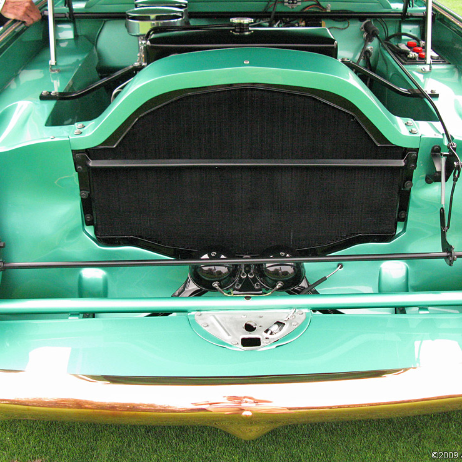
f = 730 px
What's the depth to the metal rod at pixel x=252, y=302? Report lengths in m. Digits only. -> 1.57
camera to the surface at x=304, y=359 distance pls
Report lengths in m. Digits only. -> 1.49
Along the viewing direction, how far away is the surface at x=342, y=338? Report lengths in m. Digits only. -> 1.54
